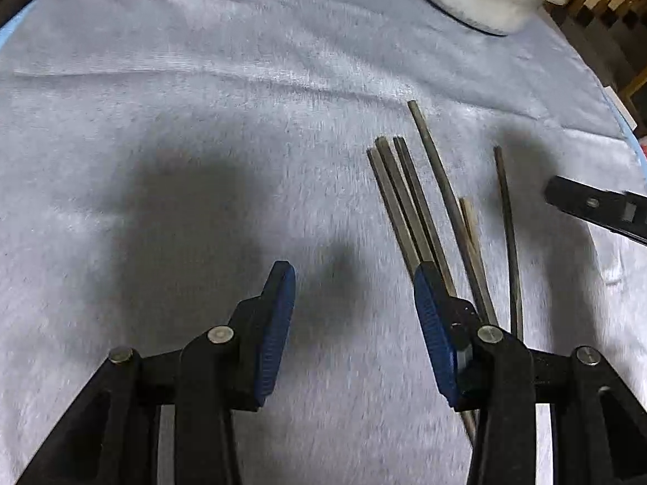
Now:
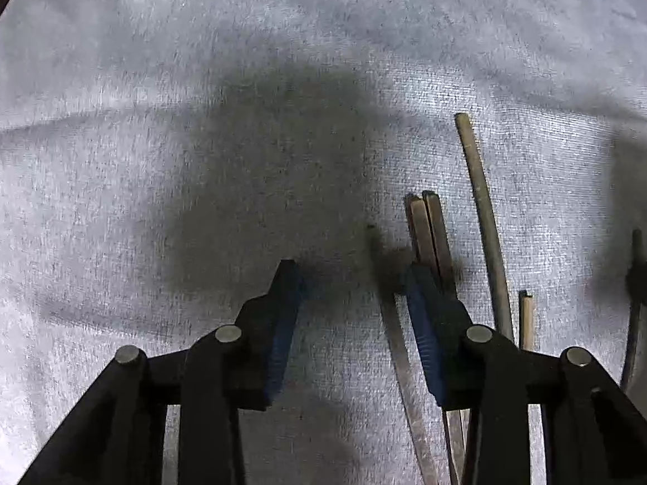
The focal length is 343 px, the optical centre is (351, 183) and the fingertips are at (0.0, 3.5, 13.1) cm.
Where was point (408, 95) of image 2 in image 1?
[380, 88]
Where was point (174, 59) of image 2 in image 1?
[231, 50]
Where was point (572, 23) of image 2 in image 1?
[480, 60]
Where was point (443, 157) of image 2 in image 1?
[403, 121]
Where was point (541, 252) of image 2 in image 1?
[468, 176]
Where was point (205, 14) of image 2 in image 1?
[248, 27]
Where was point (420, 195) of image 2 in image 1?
[393, 139]
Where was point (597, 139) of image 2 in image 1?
[496, 121]
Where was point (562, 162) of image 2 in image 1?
[474, 130]
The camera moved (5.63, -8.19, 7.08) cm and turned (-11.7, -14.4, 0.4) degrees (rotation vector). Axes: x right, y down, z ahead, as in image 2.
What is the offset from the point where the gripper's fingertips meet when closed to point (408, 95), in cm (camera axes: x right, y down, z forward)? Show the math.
Same point in image 1: (380, 88)
Lens distortion: small
Corrected for the turn = (380, 88) rotated by (11.7, 14.4, -0.4) degrees = (477, -2)
Parallax in y = -2 - 95 = -97 px
Pixels from centre = -2 - 183 = -185 px
Depth = (focal length * move down - pixels from centre * move ahead) / parallax = (343 * (-8.19) - (-185) * 7.08) / (-97) = (-2809.17 - (-1309.8)) / (-97) = -1499.37 / (-97) = 15.5 cm
Right of the camera: about 2.7 cm
Down from the camera: about -4.1 cm
Offset = (right, down, depth) - fingertips = (2.7, -4.1, 15.5) - (0.0, 3.5, 13.1) = (2.7, -7.6, 2.4) cm
Between the fingers? no
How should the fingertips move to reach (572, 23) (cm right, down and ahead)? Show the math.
Same point in image 1: (480, 60)
Lens distortion: too large to triangulate
Depth: about 18.0 cm
Right of the camera: about 15.3 cm
Down from the camera: about -11.0 cm
Offset = (right, down, depth) - fingertips = (15.3, -11.0, 18.0) - (0.0, 3.5, 13.1) = (15.3, -14.5, 4.9) cm
Between the fingers? no
